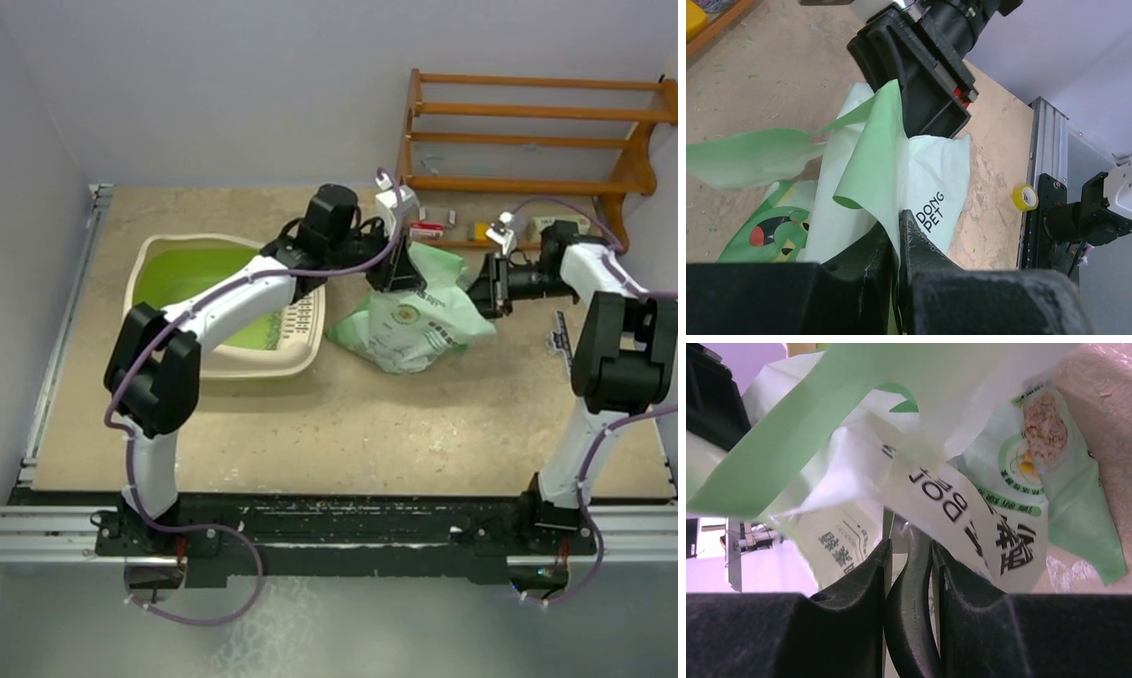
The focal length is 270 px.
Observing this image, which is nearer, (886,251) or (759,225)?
(886,251)

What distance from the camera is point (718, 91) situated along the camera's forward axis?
31.7cm

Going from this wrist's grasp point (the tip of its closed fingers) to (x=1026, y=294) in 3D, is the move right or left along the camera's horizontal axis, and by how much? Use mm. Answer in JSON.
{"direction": "right", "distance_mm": 22}

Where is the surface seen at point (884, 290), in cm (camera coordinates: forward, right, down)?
(9.2, -0.9, 4.1)

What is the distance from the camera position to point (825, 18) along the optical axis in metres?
0.423

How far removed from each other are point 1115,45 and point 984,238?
0.429 meters

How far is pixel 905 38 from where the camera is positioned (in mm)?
183

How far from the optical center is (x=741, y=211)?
28.8cm

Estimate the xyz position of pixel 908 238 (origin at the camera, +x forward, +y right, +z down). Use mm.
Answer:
(101, -1, 25)

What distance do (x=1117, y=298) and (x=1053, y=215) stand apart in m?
0.232

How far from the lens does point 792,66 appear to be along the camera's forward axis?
371mm

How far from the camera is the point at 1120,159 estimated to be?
695mm

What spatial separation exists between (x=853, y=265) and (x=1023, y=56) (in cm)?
60.1

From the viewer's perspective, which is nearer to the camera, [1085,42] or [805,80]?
[805,80]

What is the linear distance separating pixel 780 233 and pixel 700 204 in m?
0.128

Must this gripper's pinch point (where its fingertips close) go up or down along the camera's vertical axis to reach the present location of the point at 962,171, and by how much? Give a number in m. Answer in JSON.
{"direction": "up", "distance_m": 0.024}

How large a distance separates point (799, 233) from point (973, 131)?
1.203ft

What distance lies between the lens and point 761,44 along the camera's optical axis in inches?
14.19

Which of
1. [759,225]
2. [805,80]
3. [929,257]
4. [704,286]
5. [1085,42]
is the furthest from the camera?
[1085,42]

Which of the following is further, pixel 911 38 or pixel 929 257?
pixel 911 38

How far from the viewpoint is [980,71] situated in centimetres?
56.6

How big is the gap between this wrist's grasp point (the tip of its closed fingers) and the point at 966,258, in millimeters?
288

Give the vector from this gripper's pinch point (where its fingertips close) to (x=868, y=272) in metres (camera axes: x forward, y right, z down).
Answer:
(-0.080, -0.003, 0.001)

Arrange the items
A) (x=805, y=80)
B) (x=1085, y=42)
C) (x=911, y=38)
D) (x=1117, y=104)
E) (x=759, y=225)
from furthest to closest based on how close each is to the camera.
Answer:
1. (x=1117, y=104)
2. (x=1085, y=42)
3. (x=805, y=80)
4. (x=759, y=225)
5. (x=911, y=38)

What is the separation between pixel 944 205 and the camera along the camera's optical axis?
18.3 centimetres

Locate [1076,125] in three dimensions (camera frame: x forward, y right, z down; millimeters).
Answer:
(657, 401, -109)

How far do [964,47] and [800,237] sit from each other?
0.670ft
